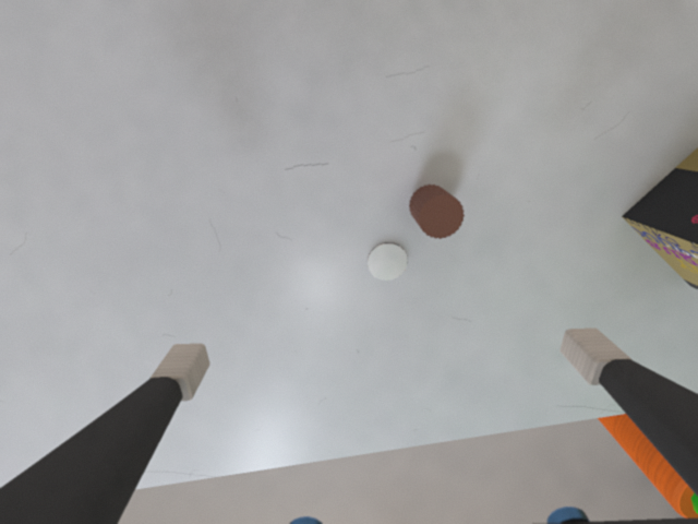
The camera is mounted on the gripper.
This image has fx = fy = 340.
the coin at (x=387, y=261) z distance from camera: 18.8 cm
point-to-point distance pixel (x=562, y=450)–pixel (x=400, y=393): 176.2 cm
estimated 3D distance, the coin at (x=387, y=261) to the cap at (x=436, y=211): 4.5 cm
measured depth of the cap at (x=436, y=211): 15.4 cm
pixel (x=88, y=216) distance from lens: 17.5 cm
